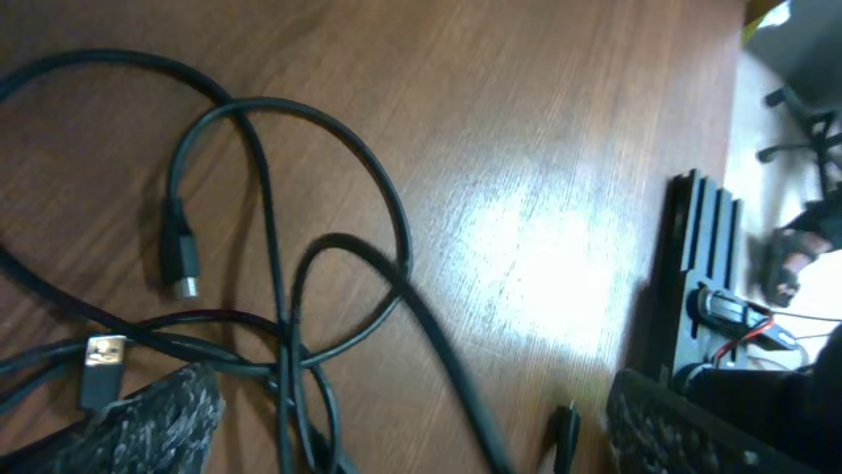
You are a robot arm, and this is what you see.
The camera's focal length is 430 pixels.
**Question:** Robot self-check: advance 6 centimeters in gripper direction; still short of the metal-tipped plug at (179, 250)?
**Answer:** Yes

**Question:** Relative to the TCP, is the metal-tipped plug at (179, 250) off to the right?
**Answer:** No

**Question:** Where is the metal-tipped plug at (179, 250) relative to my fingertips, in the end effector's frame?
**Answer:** 11.8 centimeters to the left; 2.5 centimeters down; 11.3 centimeters forward

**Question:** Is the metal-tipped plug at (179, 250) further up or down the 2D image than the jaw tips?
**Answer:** Up

